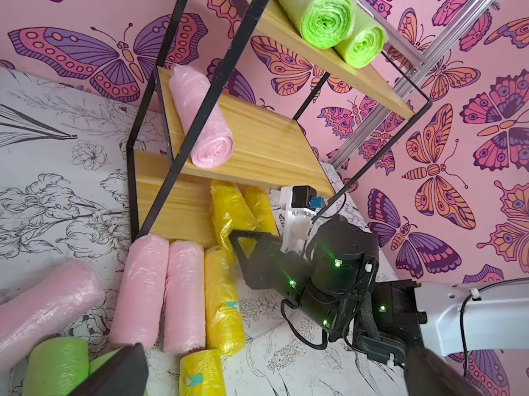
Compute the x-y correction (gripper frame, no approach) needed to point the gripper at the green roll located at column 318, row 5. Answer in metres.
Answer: right 0.036 m and up 0.120 m
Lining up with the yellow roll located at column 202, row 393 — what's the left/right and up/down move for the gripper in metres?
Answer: left 0.085 m and down 0.236 m
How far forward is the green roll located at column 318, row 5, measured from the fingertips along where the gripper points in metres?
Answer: 0.238 m
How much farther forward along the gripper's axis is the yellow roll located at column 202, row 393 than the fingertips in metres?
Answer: 0.133 m
